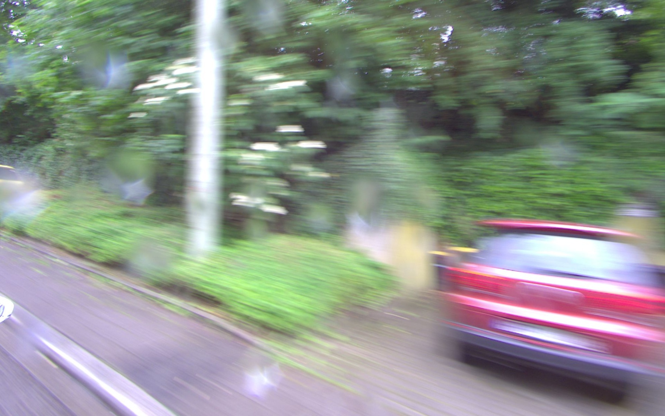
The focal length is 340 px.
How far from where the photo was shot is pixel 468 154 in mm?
10990

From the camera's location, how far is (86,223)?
20.7ft

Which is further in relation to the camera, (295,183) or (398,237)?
(295,183)

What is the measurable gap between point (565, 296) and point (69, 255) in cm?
710

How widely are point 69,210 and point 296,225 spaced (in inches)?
196

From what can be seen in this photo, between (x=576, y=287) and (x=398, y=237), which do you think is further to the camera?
(x=398, y=237)

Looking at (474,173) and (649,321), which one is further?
(474,173)

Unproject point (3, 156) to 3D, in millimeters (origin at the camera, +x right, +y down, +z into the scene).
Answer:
(-15855, -2821, 16386)

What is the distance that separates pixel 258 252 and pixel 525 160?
663 centimetres

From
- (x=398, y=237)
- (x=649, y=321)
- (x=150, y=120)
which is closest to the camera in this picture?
(x=649, y=321)

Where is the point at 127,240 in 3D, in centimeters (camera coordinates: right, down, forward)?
(-304, 32, 503)

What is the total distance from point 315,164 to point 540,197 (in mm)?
5041

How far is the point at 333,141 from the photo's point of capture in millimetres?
6673

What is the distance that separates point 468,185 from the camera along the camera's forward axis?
860cm

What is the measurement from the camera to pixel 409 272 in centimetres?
698

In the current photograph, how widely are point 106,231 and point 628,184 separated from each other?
9874mm

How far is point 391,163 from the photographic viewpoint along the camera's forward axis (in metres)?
6.05

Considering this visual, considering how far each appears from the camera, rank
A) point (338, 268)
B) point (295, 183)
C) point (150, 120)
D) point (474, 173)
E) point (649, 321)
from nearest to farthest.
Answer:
point (649, 321), point (338, 268), point (150, 120), point (295, 183), point (474, 173)

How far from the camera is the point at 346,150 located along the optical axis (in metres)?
6.70

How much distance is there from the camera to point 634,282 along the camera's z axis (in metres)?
2.77

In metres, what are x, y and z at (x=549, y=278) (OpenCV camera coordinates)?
(1.87, 0.51, 2.97)

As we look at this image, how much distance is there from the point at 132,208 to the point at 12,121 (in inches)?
504

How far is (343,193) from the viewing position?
21.7 feet
